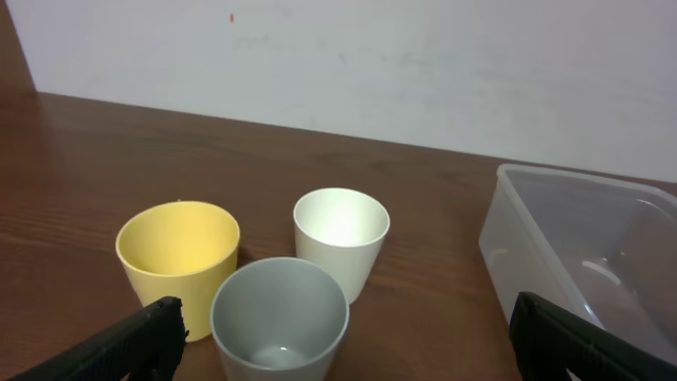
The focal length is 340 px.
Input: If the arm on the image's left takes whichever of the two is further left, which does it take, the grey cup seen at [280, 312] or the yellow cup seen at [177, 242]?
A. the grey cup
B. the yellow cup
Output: B
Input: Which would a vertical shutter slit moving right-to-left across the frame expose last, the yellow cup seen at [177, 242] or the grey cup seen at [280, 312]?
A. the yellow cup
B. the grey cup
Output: A
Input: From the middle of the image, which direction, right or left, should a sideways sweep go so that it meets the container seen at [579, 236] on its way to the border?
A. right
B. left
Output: A
